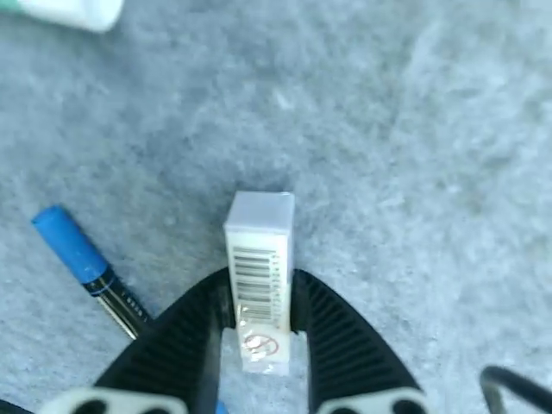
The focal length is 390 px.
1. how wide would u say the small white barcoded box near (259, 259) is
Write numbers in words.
Seventeen millimetres
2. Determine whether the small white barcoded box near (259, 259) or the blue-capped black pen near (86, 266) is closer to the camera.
The small white barcoded box
